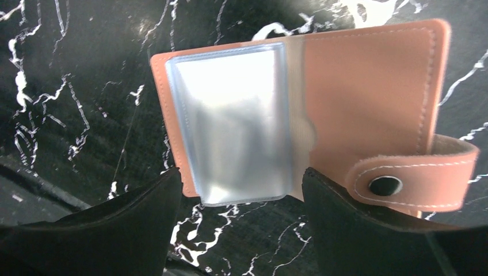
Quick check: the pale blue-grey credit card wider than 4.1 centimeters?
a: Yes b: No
a: Yes
